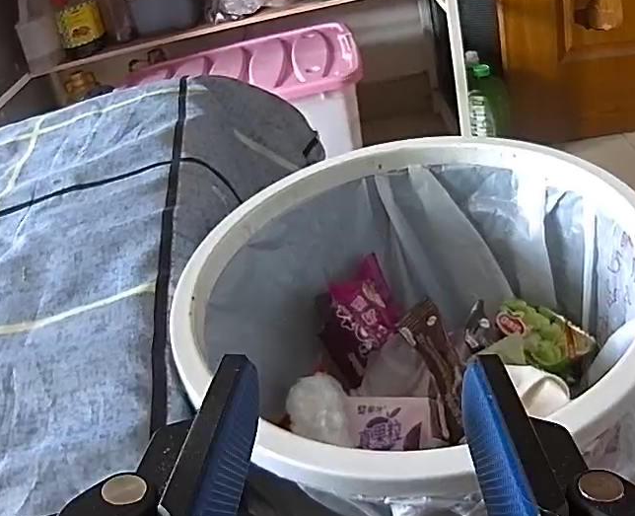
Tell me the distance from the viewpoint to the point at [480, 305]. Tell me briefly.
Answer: The point at [480, 305] sits about 16 inches away.
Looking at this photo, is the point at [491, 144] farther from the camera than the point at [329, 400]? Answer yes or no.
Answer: yes
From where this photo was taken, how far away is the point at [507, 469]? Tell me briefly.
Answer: 3 inches or so.
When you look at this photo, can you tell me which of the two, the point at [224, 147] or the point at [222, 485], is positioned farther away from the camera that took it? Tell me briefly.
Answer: My answer is the point at [224, 147].
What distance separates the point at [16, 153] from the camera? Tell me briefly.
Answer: I'd estimate 21 inches.
